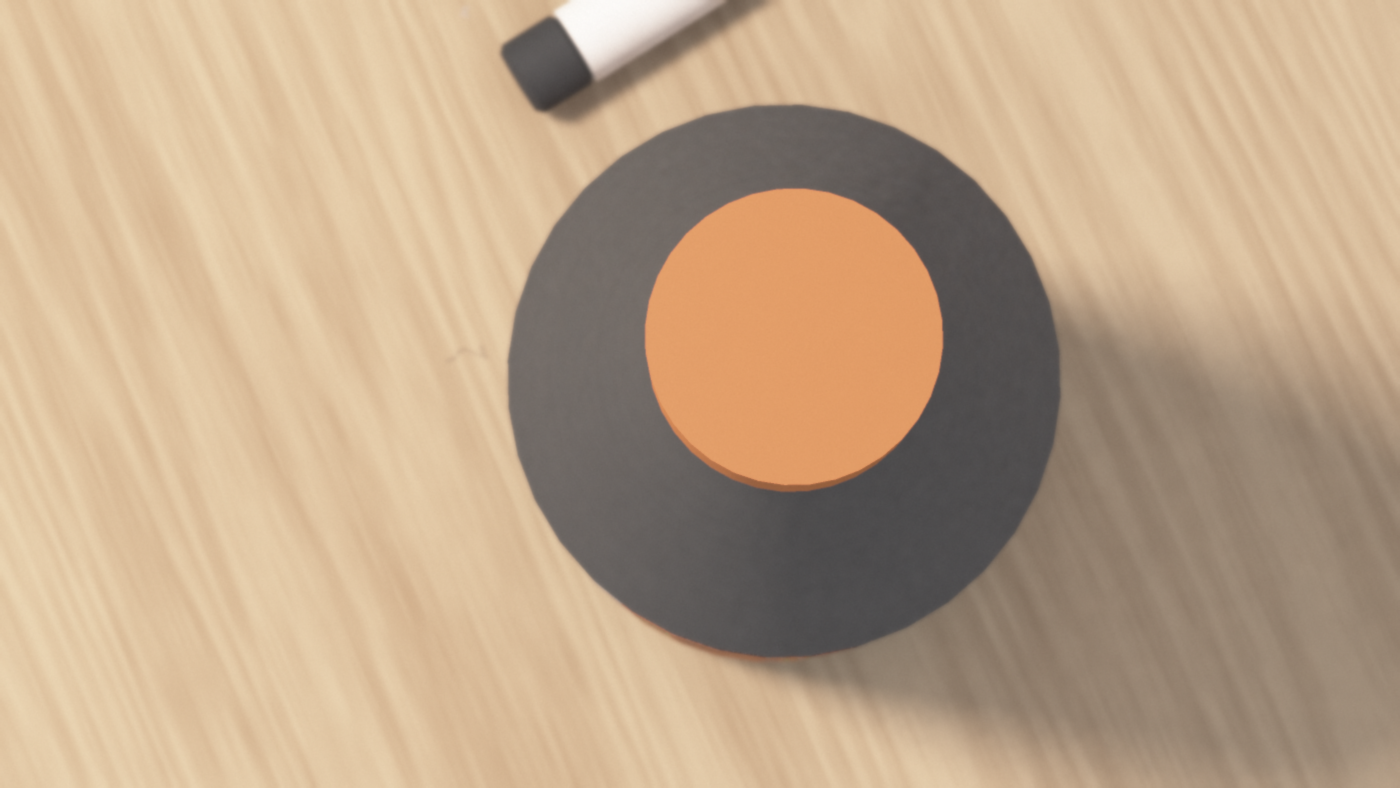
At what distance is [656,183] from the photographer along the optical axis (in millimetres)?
412

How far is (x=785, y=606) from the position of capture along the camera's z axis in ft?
1.343

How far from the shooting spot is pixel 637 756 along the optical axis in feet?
1.753

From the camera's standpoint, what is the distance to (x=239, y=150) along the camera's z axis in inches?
21.32

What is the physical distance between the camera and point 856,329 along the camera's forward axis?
370 millimetres

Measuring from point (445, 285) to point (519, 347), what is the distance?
0.402ft

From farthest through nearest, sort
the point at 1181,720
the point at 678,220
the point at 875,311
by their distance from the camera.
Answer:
the point at 1181,720 → the point at 678,220 → the point at 875,311

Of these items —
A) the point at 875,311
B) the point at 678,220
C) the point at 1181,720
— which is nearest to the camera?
the point at 875,311

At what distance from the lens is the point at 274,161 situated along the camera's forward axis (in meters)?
0.541

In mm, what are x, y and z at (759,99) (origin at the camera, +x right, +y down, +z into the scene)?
(9, -43, 542)

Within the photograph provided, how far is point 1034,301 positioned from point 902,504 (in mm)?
34

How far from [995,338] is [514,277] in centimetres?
14.7

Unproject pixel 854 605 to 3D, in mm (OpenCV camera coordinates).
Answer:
(17, 24, 411)

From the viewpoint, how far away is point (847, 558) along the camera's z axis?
0.402 meters

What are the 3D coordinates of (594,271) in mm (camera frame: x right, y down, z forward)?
(-12, -14, 408)

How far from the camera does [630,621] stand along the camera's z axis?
0.536 m

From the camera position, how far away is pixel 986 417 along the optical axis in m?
0.404

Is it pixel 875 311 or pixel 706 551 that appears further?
pixel 706 551

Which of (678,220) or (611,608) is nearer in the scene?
(678,220)

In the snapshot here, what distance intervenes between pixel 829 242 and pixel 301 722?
19.0cm

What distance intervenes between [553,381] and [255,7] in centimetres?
15.2

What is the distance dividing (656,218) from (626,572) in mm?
41
